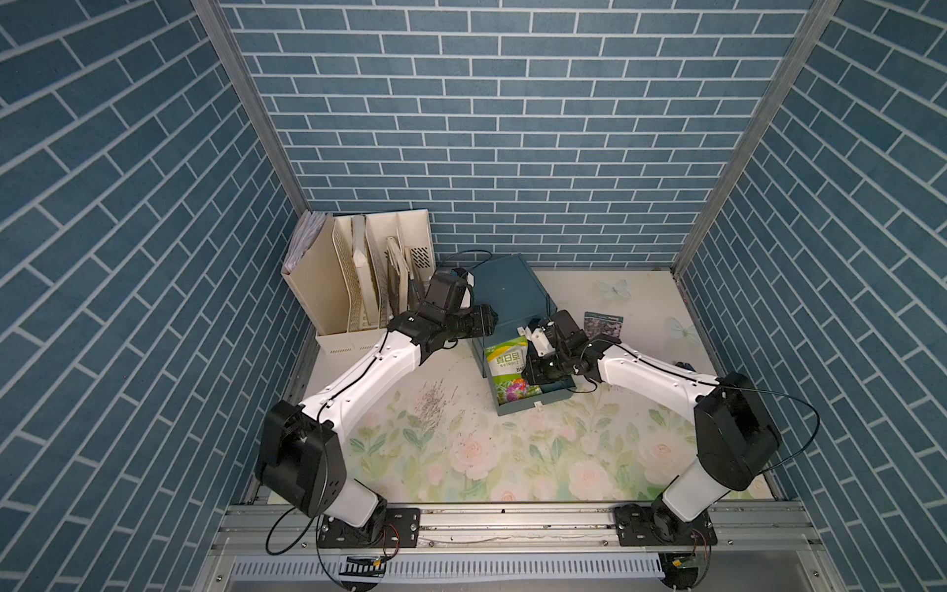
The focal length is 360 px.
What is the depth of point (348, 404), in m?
0.465
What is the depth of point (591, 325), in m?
1.086
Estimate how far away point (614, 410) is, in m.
0.927
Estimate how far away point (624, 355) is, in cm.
60.7
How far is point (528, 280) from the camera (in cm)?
91.1
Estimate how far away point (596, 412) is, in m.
0.921
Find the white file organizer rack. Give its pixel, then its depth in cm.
(392, 263), 95.9 cm
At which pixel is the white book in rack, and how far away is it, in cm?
(361, 256), 88.9 cm
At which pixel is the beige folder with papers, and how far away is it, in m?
(313, 262), 0.847 m
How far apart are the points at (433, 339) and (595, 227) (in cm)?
75.3
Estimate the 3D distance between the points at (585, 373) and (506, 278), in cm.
33.9
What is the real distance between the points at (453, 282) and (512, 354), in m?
0.338
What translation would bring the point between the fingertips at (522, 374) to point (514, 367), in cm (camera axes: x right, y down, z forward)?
-1.7, -1.4, 0.9
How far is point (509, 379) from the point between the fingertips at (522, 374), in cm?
3.4
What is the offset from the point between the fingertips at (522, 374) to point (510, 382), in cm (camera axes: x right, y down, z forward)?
-2.8, 1.8, -0.6
